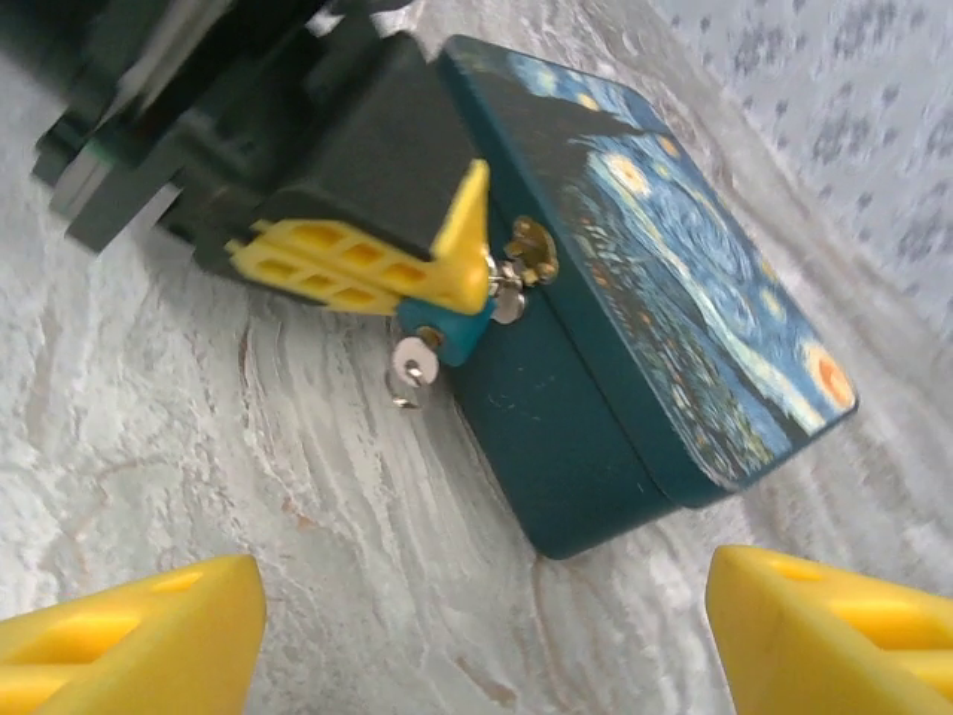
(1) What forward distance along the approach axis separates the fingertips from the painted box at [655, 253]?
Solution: About 12.5 centimetres, forward only.
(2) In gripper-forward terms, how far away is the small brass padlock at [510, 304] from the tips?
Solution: 10.6 centimetres in the pointing direction.
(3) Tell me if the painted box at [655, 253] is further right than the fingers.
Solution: Yes.
